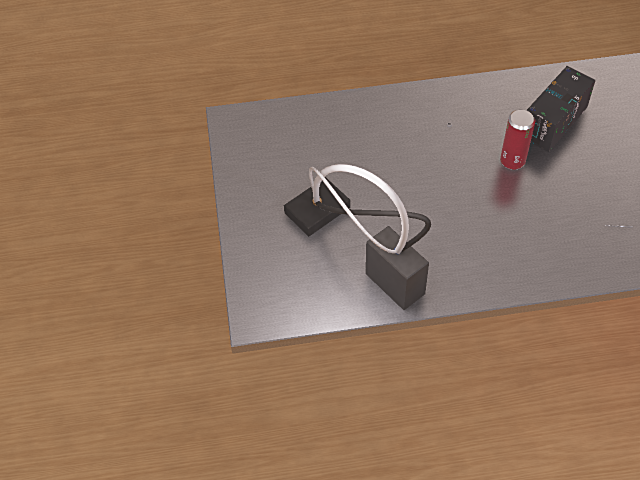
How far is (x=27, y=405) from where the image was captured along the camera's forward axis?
245.3cm

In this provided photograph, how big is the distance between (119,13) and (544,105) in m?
1.804

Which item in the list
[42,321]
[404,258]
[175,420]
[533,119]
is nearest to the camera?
[404,258]

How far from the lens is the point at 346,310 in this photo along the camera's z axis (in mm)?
1815

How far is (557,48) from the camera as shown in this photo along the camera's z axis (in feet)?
10.269

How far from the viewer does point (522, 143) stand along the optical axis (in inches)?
75.73

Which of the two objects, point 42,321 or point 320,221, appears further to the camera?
point 42,321

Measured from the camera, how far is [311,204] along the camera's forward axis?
1.920 m

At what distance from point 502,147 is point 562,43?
1316 mm

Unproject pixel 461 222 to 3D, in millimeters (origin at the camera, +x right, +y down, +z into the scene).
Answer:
(285, -35, 1924)

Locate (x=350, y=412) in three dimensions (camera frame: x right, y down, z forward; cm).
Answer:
(7.7, 43.6, 242.0)

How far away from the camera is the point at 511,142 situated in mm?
1929

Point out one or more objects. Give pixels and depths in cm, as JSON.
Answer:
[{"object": "can", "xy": [517, 139], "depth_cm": 191.4}]

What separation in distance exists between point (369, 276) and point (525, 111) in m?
0.458

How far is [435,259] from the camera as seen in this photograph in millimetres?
1875

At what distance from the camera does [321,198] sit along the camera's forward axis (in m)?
1.928

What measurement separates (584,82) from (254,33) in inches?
57.71

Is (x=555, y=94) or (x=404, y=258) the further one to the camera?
(x=555, y=94)
